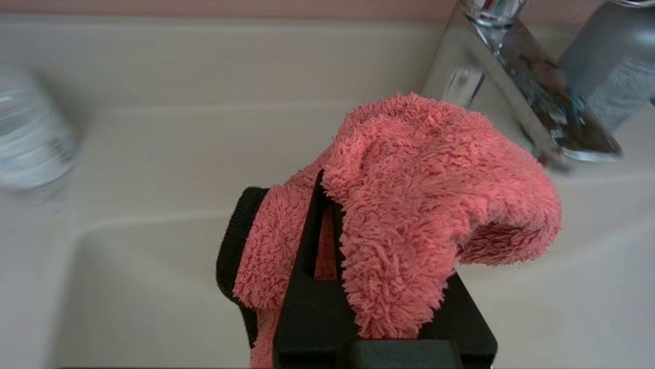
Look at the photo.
I want to know how far the spot at pixel (613, 323) is from the camera.

about 0.331 m

What is the depth value of the spot at pixel (598, 345)?

about 0.319 m

is the towel near (424, 190) behind the spot at pixel (273, 24) depth-wise
Reply YES or NO. If something is missing from the image, reply 'NOT_FOUND'.

NO

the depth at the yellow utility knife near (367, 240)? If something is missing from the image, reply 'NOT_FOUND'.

NOT_FOUND

